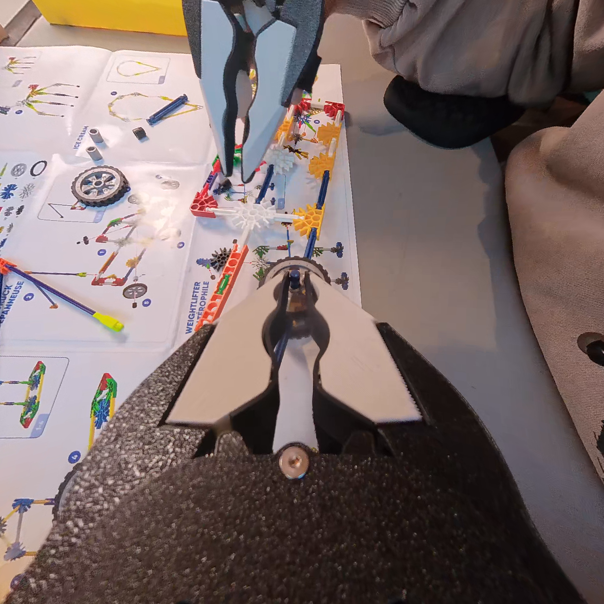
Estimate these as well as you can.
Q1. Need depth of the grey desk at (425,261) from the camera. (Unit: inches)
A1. 8.9 inches

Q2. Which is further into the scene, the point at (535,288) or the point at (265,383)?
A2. the point at (535,288)

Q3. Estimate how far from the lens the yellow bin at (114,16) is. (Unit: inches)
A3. 12.9 inches

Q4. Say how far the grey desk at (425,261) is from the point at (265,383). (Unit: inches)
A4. 8.0 inches

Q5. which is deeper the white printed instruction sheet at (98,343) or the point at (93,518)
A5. the white printed instruction sheet at (98,343)

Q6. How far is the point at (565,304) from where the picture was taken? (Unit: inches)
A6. 7.2 inches

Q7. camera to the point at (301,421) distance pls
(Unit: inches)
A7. 6.8 inches

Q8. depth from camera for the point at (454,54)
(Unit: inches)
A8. 10.0 inches

